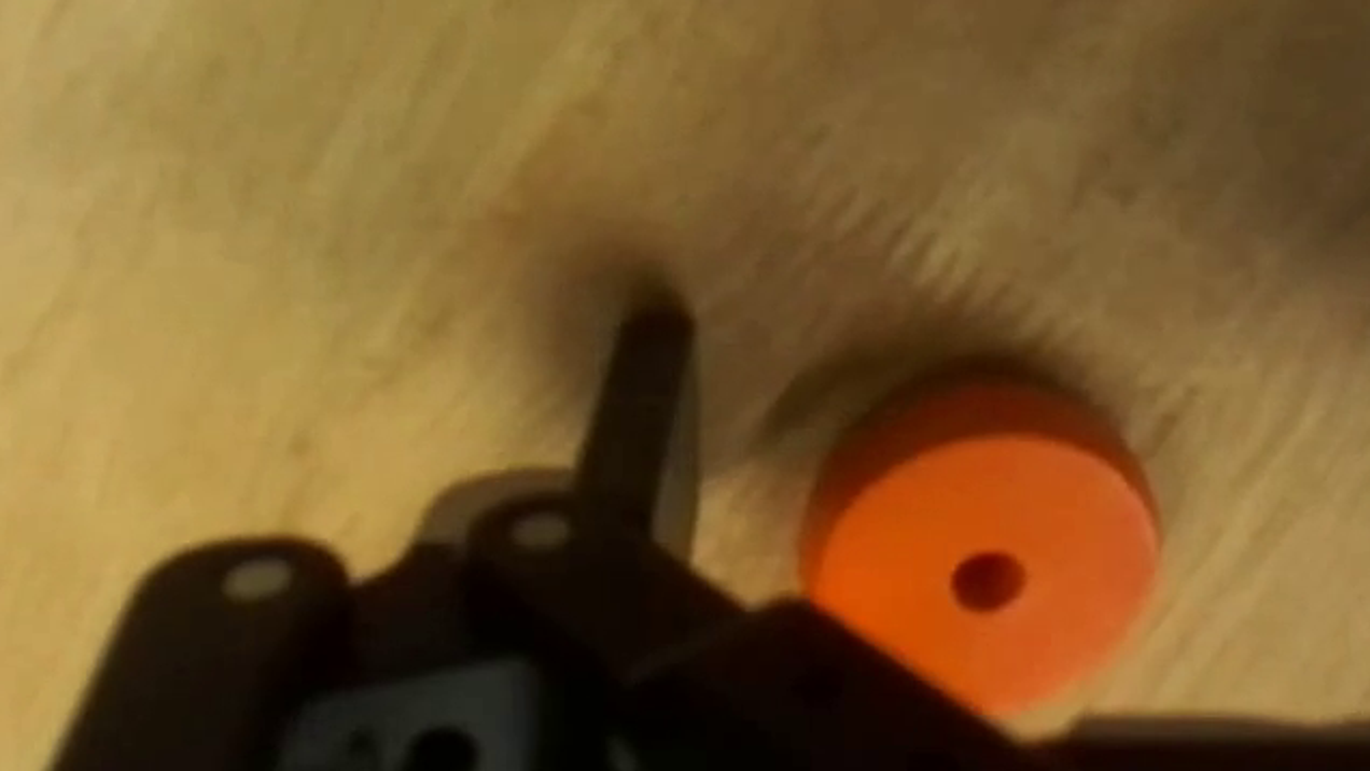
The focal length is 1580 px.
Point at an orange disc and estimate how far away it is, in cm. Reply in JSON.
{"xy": [976, 539], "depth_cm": 15.7}
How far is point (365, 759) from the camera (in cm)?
11.1
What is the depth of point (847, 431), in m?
0.163
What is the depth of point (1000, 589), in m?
0.162
